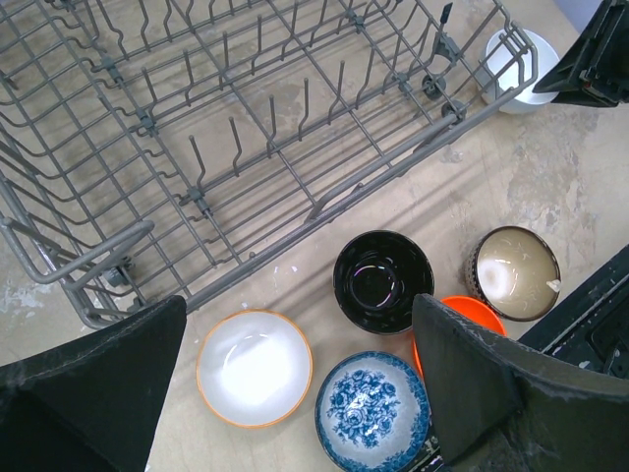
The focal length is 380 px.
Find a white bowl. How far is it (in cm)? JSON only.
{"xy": [254, 363], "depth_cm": 41.2}
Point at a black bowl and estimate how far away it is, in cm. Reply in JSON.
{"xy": [383, 269], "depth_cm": 45.6}
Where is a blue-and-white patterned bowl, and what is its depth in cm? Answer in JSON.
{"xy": [371, 413], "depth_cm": 42.5}
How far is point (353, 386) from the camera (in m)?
0.426
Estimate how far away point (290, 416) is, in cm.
41.8
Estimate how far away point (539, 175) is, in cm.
55.4
